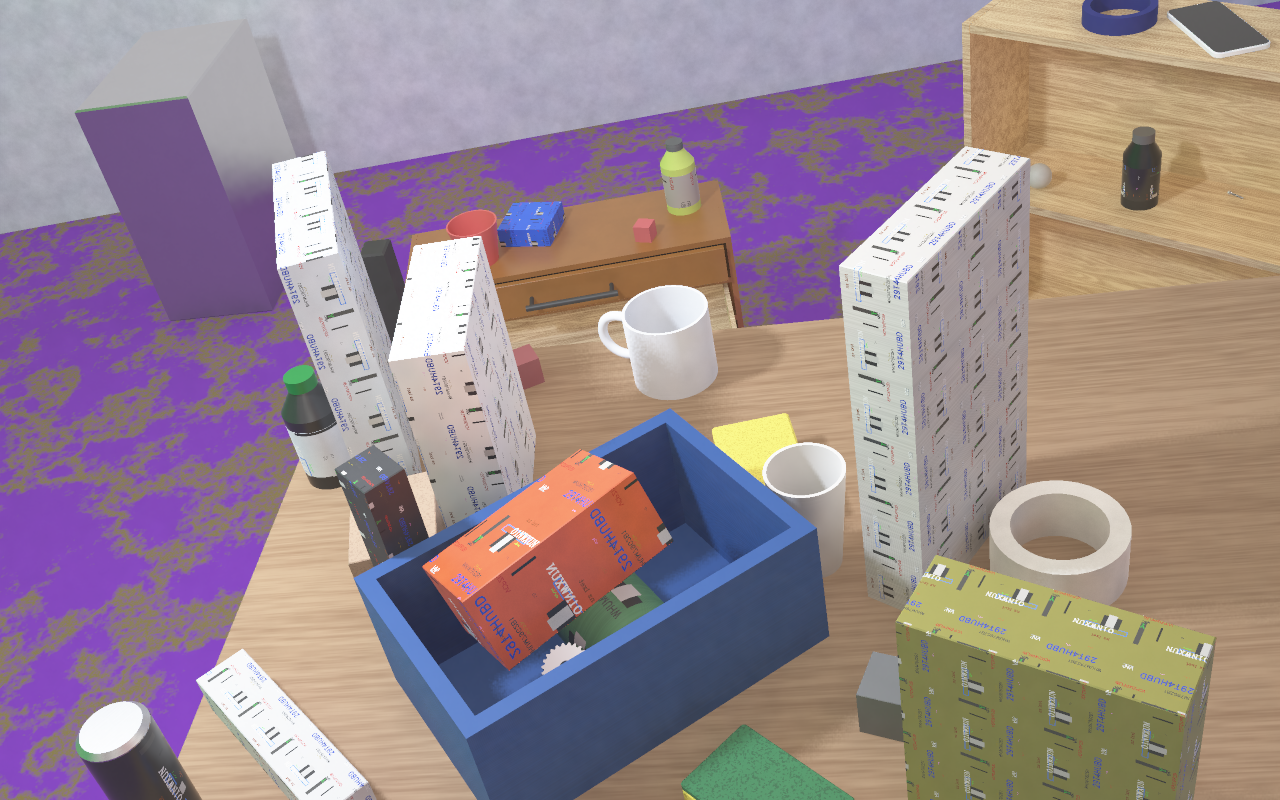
<question>Next: the surface at <278, 427> or the surface at <962, 473>, which is closer to the camera?</question>
<answer>The surface at <962, 473></answer>
<question>How far does the block at <528, 366> lie from the point of view of this shot?</question>
<answer>About 1394 mm</answer>
<question>Is the box at <939, 367> out past 510 mm from the camera? Answer yes or no.</question>
<answer>Yes</answer>
<question>Which is the far one, the surface at <458, 279> or the surface at <1211, 780>?</question>
<answer>The surface at <458, 279></answer>
<question>How far off is the surface at <499, 536> from whoever took this picture?</question>
<answer>About 1009 mm</answer>
<question>What depth would a depth sensor at the camera report for the surface at <272, 343>?</question>
<answer>About 3054 mm</answer>
<question>i need the depth for the surface at <330, 288></question>
<answer>About 1126 mm</answer>
